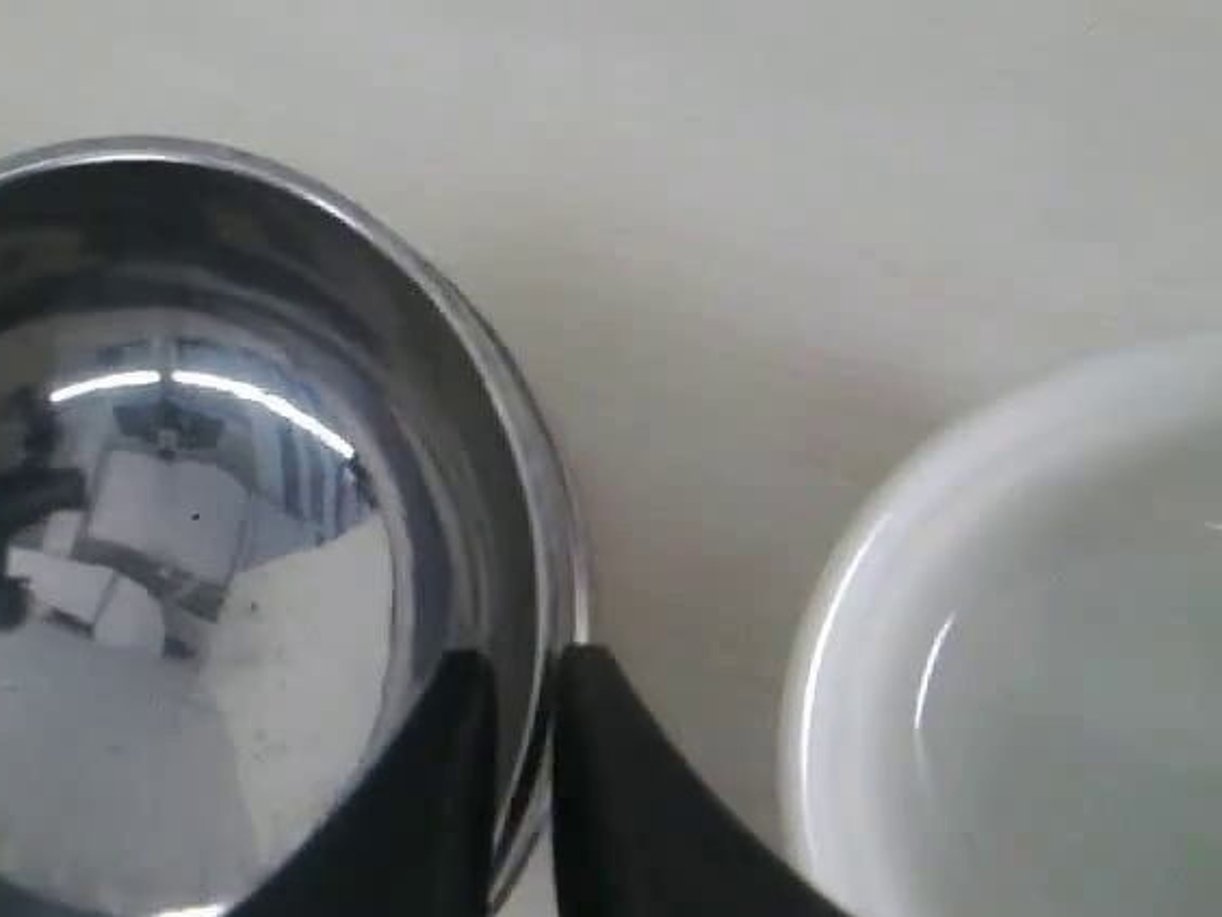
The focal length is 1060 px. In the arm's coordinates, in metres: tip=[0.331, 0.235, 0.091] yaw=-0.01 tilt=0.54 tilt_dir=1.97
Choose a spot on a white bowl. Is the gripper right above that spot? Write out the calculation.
White bowl: pixel (1028, 679)
Where the gripper would land: (624, 668)
Error right in the image: about 0.073 m
Error up in the image: about 0.001 m
Image right, in the arm's axes = (cos(yaw), sin(yaw)) = (cos(-0.01), sin(-0.01)) = (1.000, -0.010)
Image up, in the arm's axes = (-sin(yaw), cos(yaw)) = (0.010, 1.000)
Move = error right * image right + error up * image up = 0.073 * (1.000, -0.010) + 0.001 * (0.010, 1.000) = (0.073, 0.000) m
New position = tip + move = (0.331, 0.235) + (0.073, 0.000) = (0.404, 0.235) m
Distance to move = sqrt(0.073^2 + 0.000^2) = 0.073 m
Lined up (within 0.02 m)? 0.073 >= 0.02, so no
